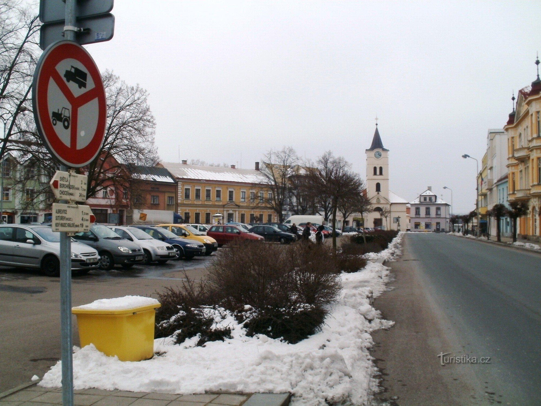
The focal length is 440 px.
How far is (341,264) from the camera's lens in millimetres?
14234

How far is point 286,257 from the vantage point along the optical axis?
25.6 feet

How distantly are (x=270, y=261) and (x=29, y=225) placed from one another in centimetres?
1118

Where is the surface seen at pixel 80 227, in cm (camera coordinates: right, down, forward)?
(-121, 16, 284)

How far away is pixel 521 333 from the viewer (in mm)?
7219

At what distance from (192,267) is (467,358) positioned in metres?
14.2

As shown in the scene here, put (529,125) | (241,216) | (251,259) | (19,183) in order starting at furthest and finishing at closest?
1. (241,216)
2. (529,125)
3. (19,183)
4. (251,259)

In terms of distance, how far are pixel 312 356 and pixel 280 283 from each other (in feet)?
6.81

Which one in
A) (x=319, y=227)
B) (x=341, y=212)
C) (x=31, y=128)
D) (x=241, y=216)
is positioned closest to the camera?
(x=319, y=227)

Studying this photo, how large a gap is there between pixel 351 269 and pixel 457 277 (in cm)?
362

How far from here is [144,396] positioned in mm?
4141

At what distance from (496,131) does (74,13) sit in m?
85.3

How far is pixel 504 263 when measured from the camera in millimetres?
20328

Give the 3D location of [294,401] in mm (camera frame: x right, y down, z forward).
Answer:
(231, 1894, 4238)

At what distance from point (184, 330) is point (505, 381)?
154 inches

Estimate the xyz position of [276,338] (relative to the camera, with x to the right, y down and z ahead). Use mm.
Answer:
(79, 1767, 5789)

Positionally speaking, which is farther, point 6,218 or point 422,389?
point 6,218

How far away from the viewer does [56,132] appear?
267cm

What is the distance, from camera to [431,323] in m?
8.05

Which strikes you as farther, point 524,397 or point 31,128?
point 31,128

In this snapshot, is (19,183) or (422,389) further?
(19,183)

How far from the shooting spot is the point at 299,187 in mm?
54875

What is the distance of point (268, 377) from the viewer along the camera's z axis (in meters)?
4.49
